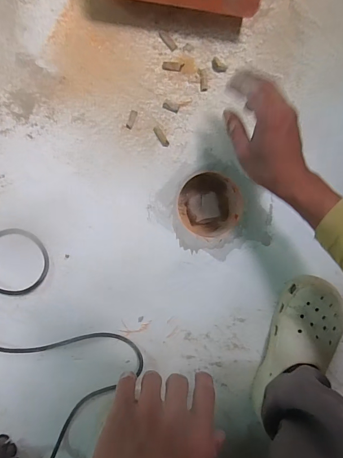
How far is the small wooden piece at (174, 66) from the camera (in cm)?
47.3
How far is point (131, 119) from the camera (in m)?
0.476
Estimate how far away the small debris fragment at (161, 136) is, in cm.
48.7
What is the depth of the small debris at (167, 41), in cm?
46.7
